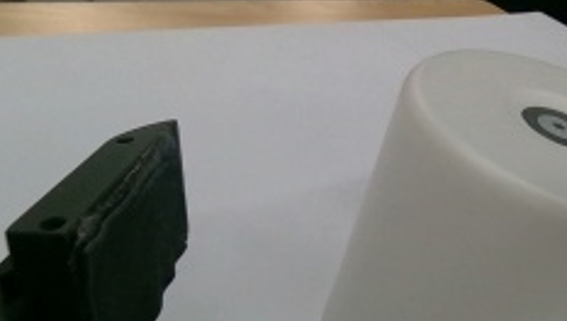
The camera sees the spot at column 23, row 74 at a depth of 12.9 inches.
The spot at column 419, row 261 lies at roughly 5.1 inches from the camera.
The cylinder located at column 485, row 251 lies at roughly 4.6 inches from the camera.
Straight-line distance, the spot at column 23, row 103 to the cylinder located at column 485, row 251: 10.6 inches.
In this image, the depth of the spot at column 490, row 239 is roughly 4.5 inches.
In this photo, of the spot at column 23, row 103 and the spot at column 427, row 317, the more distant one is the spot at column 23, row 103.
